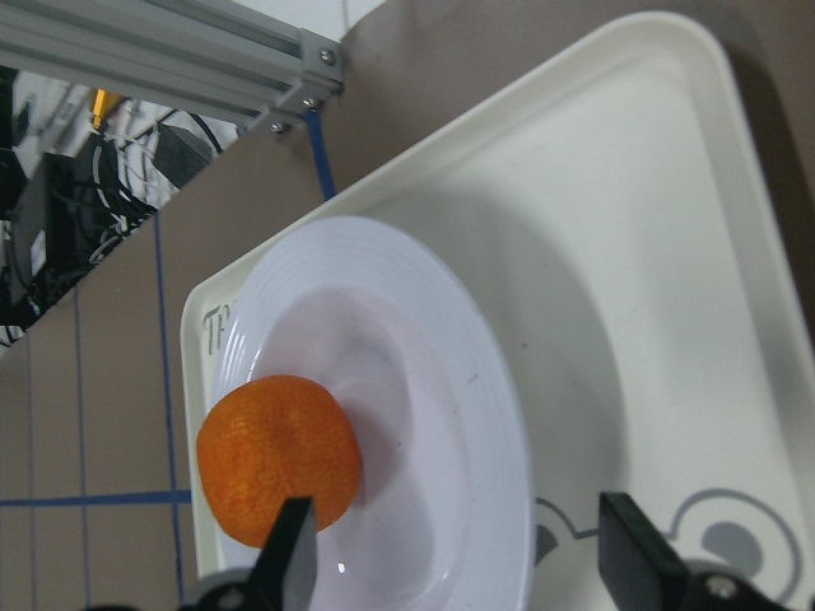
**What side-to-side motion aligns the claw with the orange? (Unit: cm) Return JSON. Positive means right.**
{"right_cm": -6.8}

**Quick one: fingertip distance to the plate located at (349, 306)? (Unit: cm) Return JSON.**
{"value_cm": 13.8}

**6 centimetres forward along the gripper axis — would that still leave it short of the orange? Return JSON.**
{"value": true}

